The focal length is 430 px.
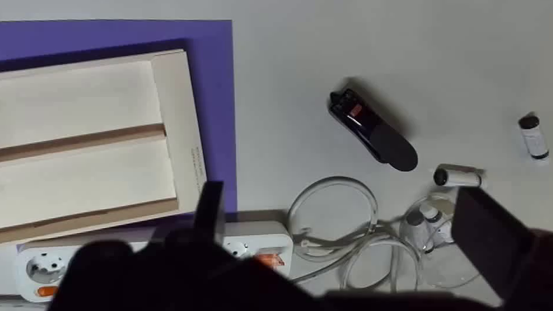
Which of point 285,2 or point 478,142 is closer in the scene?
point 285,2

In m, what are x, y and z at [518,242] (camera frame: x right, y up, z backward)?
(0.070, -0.025, -0.128)

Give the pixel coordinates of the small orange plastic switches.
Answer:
[46,292]

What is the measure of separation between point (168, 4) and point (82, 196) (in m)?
0.23

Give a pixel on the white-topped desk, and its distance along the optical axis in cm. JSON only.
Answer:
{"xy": [294, 49], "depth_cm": 49.0}

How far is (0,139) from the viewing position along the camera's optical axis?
432 millimetres

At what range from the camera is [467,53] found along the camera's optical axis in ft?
1.83

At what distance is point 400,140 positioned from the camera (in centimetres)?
51.7

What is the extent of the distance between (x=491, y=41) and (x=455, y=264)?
343 mm

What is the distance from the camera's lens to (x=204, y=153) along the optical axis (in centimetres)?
50.3

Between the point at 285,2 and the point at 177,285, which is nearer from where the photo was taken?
the point at 177,285

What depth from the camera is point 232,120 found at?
499mm

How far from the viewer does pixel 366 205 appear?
0.60 metres

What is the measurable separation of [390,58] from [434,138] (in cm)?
13.9

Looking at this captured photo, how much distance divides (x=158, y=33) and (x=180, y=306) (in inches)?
14.89

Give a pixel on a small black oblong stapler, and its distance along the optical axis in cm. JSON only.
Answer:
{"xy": [372, 130], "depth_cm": 50.9}

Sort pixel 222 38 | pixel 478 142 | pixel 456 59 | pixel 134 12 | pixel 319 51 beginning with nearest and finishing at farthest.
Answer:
pixel 134 12, pixel 222 38, pixel 319 51, pixel 456 59, pixel 478 142

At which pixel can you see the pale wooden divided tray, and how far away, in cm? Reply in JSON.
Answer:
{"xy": [182, 113], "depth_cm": 46.7}

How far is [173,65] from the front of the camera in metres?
0.45

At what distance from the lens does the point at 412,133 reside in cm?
57.9

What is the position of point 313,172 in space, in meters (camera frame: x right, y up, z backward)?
(0.047, -0.021, -0.556)
